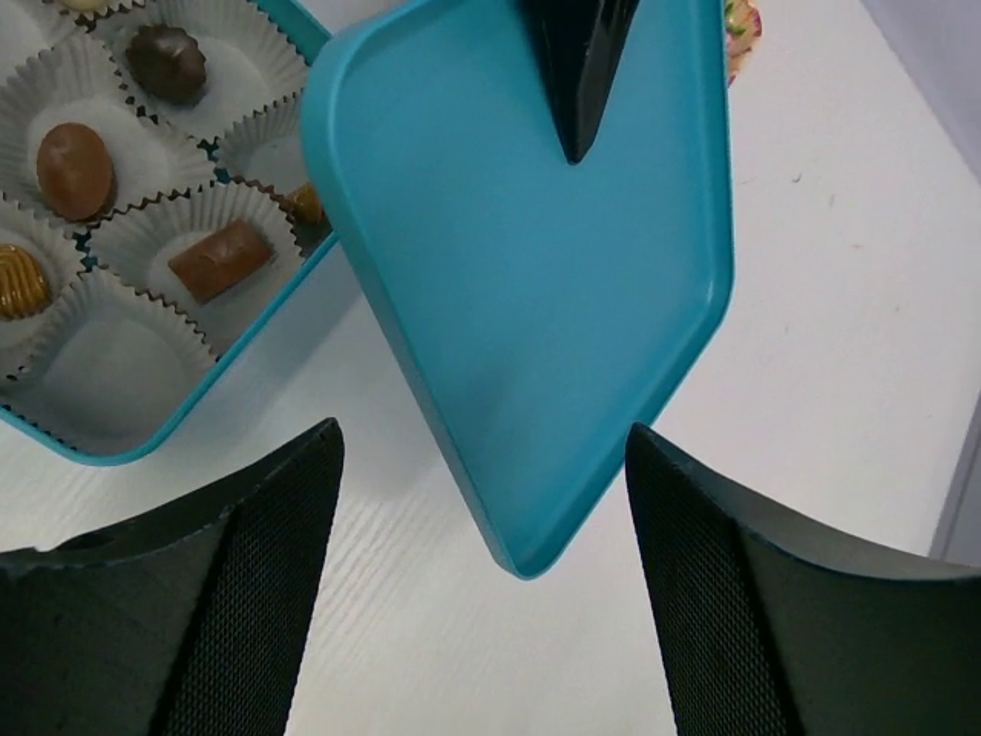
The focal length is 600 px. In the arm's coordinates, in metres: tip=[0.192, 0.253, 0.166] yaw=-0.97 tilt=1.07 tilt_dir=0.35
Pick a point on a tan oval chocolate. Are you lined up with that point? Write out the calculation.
Tan oval chocolate: pixel (77, 175)
Spot straight below the gripper: (445, 441)
Error right in the image: about -0.116 m
Error up in the image: about 0.100 m
Image right, in the arm's axes = (cos(yaw), sin(yaw)) = (cos(-0.97), sin(-0.97)) = (0.565, -0.825)
Image up, in the arm's axes = (-sin(yaw), cos(yaw)) = (0.825, 0.565)
Move = error right * image right + error up * image up = -0.116 * (0.565, -0.825) + 0.100 * (0.825, 0.565) = (0.017, 0.152) m
Target = tip + move = (0.192, 0.253) + (0.017, 0.152) = (0.209, 0.405) m
Length of the move = sqrt(0.017^2 + 0.152^2) = 0.153 m
Lined up (within 0.02 m)? 0.153 >= 0.02, so no
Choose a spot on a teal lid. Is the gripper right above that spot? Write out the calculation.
Teal lid: pixel (546, 292)
Spot straight below the gripper: (445, 441)
Error right in the image: about 0.034 m
Error up in the image: about 0.047 m
Image right, in the arm's axes = (cos(yaw), sin(yaw)) = (cos(-0.97), sin(-0.97)) = (0.565, -0.825)
Image up, in the arm's axes = (-sin(yaw), cos(yaw)) = (0.825, 0.565)
Move = error right * image right + error up * image up = 0.034 * (0.565, -0.825) + 0.047 * (0.825, 0.565) = (0.058, -0.001) m
Target = tip + move = (0.192, 0.253) + (0.058, -0.001) = (0.250, 0.252) m
Length of the move = sqrt(0.058^2 + (-0.001)^2) = 0.058 m
Lined up (within 0.02 m)? 0.058 >= 0.02, so no
